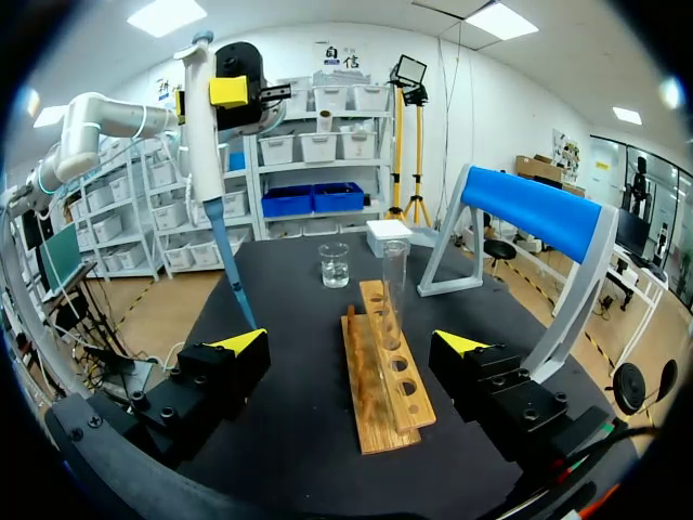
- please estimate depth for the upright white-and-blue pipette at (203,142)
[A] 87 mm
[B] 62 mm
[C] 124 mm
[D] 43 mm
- C
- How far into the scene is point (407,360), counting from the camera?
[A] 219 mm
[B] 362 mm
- A
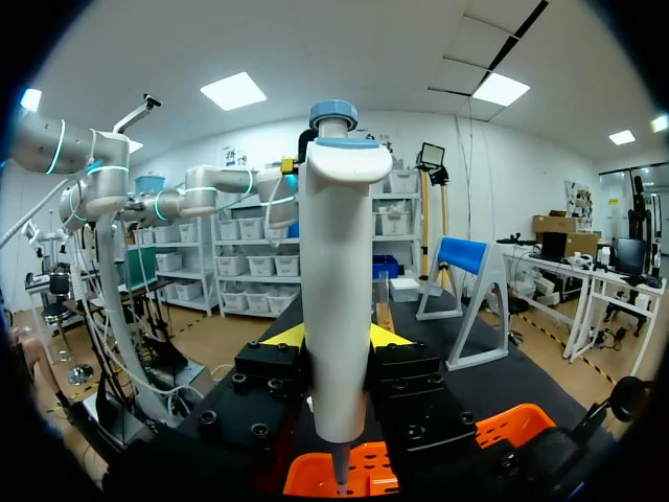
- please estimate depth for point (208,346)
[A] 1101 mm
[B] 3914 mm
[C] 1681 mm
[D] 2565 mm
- C
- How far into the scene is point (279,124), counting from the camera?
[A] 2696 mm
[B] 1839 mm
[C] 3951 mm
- A
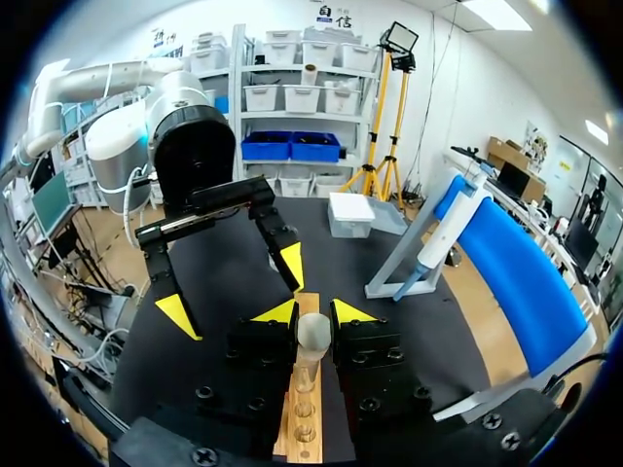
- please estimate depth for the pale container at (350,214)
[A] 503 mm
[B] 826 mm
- A
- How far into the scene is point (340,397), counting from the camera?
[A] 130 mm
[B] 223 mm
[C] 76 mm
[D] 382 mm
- B
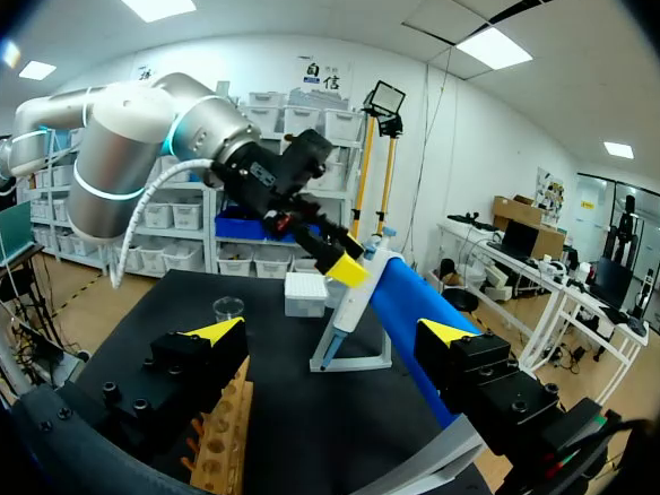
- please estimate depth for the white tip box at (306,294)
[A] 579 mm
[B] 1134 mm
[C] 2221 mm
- A
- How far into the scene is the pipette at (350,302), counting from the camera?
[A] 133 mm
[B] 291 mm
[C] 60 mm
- B
